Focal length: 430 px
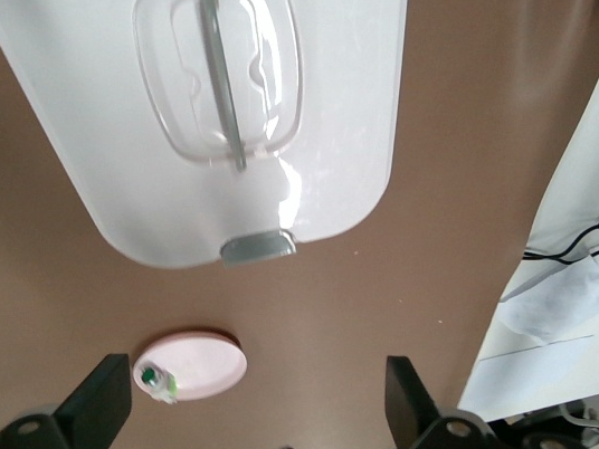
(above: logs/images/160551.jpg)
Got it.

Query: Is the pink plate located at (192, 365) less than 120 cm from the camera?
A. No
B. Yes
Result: B
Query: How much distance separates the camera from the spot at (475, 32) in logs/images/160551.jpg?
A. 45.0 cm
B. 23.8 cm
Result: A
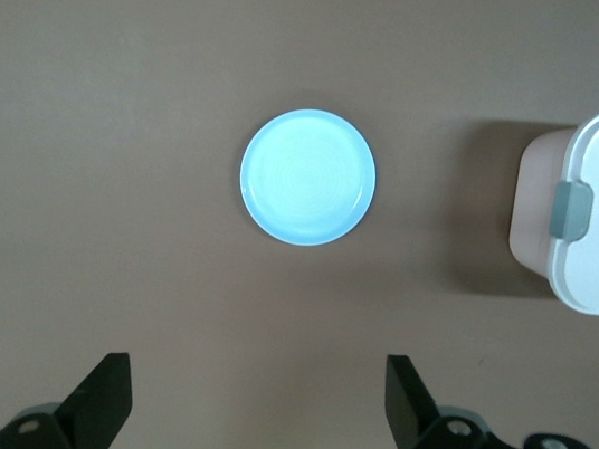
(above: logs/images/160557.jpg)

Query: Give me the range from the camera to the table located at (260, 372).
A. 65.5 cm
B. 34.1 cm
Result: A
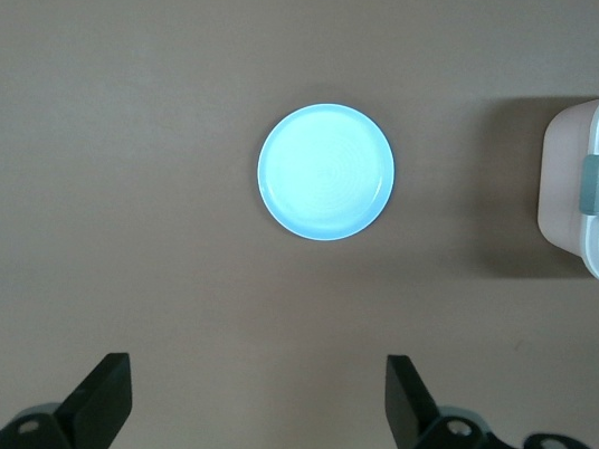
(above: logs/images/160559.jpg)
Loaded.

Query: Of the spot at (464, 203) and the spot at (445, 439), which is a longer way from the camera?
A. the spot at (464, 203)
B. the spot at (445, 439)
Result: A
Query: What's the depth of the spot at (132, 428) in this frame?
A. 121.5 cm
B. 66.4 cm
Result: B
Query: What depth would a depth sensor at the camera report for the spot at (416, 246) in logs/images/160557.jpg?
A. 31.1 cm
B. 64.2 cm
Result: B
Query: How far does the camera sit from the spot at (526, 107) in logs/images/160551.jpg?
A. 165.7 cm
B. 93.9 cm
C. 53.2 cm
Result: C
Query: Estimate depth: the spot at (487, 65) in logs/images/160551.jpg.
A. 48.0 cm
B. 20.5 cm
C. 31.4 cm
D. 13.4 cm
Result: A
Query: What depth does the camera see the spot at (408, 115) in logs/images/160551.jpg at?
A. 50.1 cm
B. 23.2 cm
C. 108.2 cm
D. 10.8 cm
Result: A
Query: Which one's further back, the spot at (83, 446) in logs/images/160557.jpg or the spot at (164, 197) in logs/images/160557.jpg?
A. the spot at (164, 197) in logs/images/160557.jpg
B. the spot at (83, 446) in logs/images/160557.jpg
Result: A
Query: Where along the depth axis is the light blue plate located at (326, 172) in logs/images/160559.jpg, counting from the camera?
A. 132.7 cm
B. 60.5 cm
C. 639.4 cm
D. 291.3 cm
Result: B
